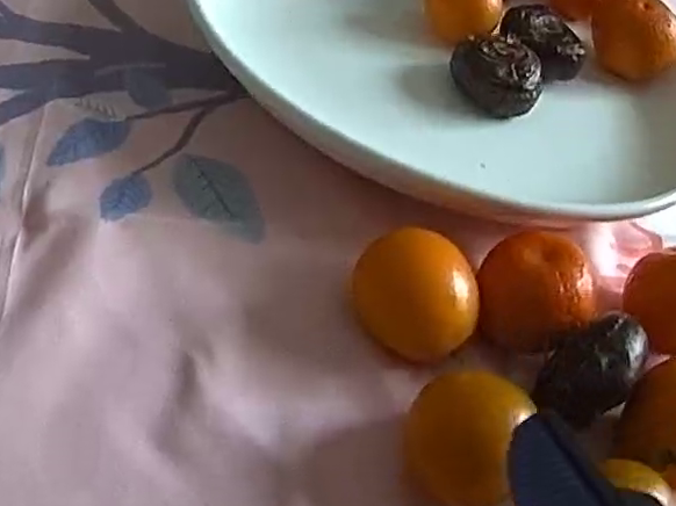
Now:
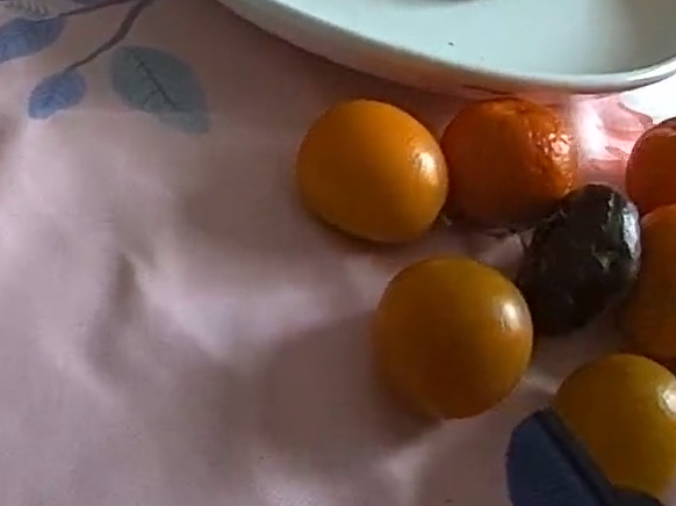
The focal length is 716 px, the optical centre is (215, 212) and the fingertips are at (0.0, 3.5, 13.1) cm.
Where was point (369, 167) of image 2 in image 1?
[410, 288]
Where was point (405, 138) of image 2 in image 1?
[443, 262]
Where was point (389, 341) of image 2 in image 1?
[417, 439]
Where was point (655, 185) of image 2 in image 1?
[655, 302]
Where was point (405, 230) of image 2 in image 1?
[438, 348]
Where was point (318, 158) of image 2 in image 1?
[368, 281]
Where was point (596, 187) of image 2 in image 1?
[608, 317]
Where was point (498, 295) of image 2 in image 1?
[516, 408]
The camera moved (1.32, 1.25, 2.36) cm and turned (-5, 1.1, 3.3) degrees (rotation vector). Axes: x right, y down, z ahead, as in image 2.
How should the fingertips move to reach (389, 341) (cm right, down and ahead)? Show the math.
Match in image 1: (417, 439)
Lens distortion: too large to triangulate
Estimated depth ≈ 15.3 cm
Right of the camera ≈ 3.8 cm
Down from the camera ≈ 2.9 cm
From the fingertips = (right, down, depth) − fingertips = (3.8, 2.9, 15.3) − (0.0, 3.5, 13.1) = (3.8, -0.6, 2.2) cm
Between the fingers? no
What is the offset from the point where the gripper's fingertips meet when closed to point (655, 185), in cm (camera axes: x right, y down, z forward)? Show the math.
Match in image 1: (655, 302)
Lens distortion: too large to triangulate
Estimated depth ≈ 17.7 cm
Right of the camera ≈ 12.6 cm
Down from the camera ≈ -0.8 cm
From the fingertips = (right, down, depth) − fingertips = (12.6, -0.8, 17.7) − (0.0, 3.5, 13.1) = (12.6, -4.3, 4.6) cm
Between the fingers? no
